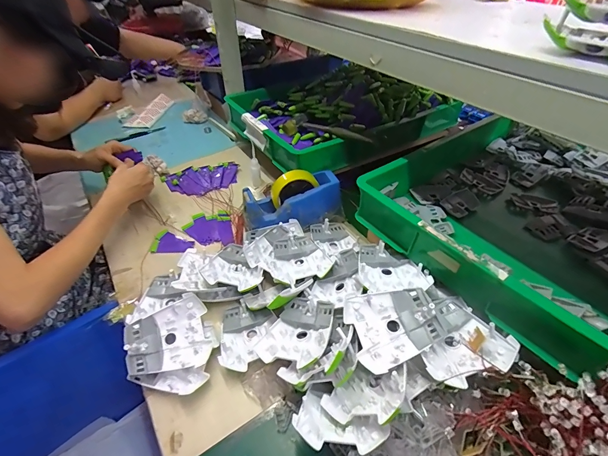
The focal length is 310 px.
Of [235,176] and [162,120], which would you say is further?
[162,120]

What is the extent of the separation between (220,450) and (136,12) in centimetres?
217.9

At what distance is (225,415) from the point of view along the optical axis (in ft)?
1.309

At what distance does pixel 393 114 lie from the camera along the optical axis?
0.739 m

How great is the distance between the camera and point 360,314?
412 millimetres

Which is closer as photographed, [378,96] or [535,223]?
[535,223]

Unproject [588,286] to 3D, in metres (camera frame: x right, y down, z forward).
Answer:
(0.388, 0.079, 0.425)

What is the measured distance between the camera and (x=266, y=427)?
1.274 ft

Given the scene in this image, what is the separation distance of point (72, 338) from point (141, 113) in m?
0.801

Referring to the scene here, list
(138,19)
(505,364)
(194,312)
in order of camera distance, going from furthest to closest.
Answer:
(138,19)
(194,312)
(505,364)

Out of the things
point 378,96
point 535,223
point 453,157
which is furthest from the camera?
point 378,96

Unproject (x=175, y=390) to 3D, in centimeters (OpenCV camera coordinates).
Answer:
(-16.5, 20.9, 40.0)

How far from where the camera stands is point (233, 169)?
80.1 cm

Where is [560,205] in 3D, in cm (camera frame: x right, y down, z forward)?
(45.3, -4.0, 54.8)

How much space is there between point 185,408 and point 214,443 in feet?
0.202

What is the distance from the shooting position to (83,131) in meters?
0.998

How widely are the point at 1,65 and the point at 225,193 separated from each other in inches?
18.94

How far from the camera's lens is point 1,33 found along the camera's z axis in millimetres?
506

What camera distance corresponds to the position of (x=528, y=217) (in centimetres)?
53.4

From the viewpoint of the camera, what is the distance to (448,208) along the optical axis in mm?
541

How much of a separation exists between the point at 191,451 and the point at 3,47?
726 millimetres

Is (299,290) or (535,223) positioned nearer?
(299,290)

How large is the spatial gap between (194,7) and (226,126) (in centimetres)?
121.2
